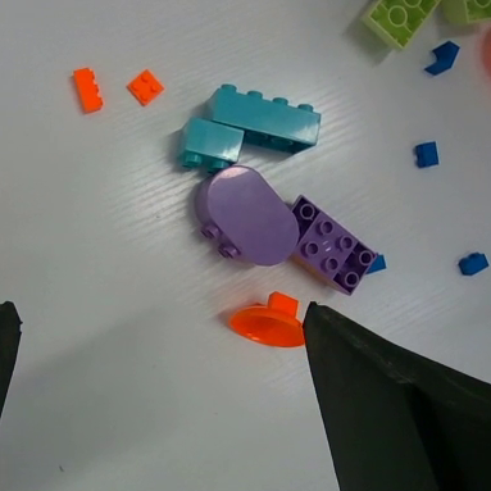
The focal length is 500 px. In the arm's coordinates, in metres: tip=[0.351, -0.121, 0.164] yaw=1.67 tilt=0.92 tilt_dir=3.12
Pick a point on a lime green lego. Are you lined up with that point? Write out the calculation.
Lime green lego: at (403, 7)
Going straight down, the gripper lands at: (129, 296)
Error right in the image ≈ 0.169 m
Error up in the image ≈ 0.178 m
Image right, in the arm's axes = (cos(yaw), sin(yaw)) = (cos(1.67), sin(1.67)) = (-0.099, 0.995)
Image up, in the arm's axes = (-sin(yaw), cos(yaw)) = (-0.995, -0.099)
Move = error right · image right + error up · image up = 0.169 · (-0.099, 0.995) + 0.178 · (-0.995, -0.099) = (-0.194, 0.151) m
Goal = tip + move = (0.351, -0.121) + (-0.194, 0.151) = (0.157, 0.030) m
Length of the move = √((-0.194)² + 0.151²) = 0.246 m
Lined up (within 0.02 m)? 0.246 ≥ 0.02, so no
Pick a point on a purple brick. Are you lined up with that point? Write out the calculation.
Purple brick: at (328, 250)
Going straight down, the gripper lands at: (129, 296)
Error right in the image ≈ 0.120 m
Error up in the image ≈ 0.026 m
Image right, in the arm's axes = (cos(yaw), sin(yaw)) = (cos(1.67), sin(1.67)) = (-0.099, 0.995)
Image up, in the arm's axes = (-sin(yaw), cos(yaw)) = (-0.995, -0.099)
Move = error right · image right + error up · image up = 0.120 · (-0.099, 0.995) + 0.026 · (-0.995, -0.099) = (-0.038, 0.117) m
Goal = tip + move = (0.351, -0.121) + (-0.038, 0.117) = (0.313, -0.004) m
Length of the move = √((-0.038)² + 0.117²) = 0.123 m
Lined up (within 0.02 m)? 0.123 ≥ 0.02, so no
